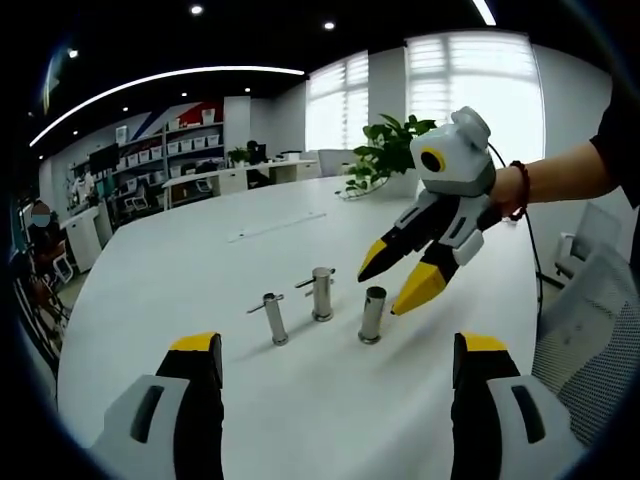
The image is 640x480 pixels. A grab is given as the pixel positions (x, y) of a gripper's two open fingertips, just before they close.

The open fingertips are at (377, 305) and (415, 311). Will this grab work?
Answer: No

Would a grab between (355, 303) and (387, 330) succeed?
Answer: Yes

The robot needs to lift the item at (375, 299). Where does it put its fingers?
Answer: [[352, 311], [392, 317]]

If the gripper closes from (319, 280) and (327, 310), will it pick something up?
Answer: Yes

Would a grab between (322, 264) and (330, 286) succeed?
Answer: No

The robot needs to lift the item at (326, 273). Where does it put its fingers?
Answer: [[309, 290], [336, 294]]

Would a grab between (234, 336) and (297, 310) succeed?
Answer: Yes

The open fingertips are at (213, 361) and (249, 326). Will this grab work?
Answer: No

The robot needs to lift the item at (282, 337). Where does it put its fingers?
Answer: [[243, 326], [290, 316]]

